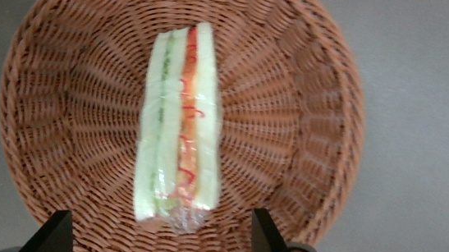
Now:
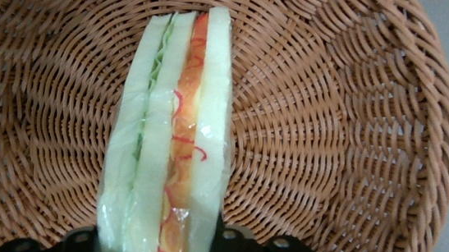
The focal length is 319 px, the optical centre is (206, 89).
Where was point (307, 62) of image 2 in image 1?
[263, 54]
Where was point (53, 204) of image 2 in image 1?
[90, 173]
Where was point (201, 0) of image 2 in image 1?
[185, 16]
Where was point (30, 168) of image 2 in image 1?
[73, 147]
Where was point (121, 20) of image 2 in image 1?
[131, 35]
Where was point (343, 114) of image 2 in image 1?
[294, 90]
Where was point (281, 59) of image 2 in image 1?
[245, 53]
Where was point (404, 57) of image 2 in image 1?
[320, 44]
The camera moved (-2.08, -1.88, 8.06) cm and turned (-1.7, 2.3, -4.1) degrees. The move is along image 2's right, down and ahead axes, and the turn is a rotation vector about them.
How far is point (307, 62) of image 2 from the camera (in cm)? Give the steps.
In image 1: (263, 54)
Lens distortion: small
Without the rotation = (263, 54) rotated by (1.7, -2.3, 4.1) degrees = (253, 48)
Parallax in x = 253 - 307 = -54 px
Pixels from centre = 253 - 206 = 47 px
Depth = (focal length * move right - pixels from centre * move ahead) / parallax = (319 * (-2.08) - 47 * 8.06) / (-54) = (-663.52 - 378.82) / (-54) = -1042.34 / (-54) = 19.3 cm
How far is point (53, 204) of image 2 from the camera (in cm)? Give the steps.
In image 1: (90, 173)
Lens distortion: small
Without the rotation = (90, 173) rotated by (1.7, -2.3, 4.1) degrees = (71, 155)
Parallax in y = 155 - 204 = -49 px
Pixels from centre = 155 - 89 = 66 px
Depth = (focal length * move down - pixels from centre * move ahead) / parallax = (319 * (-1.88) - 66 * 8.06) / (-49) = (-599.72 - 531.96) / (-49) = -1131.68 / (-49) = 23.1 cm
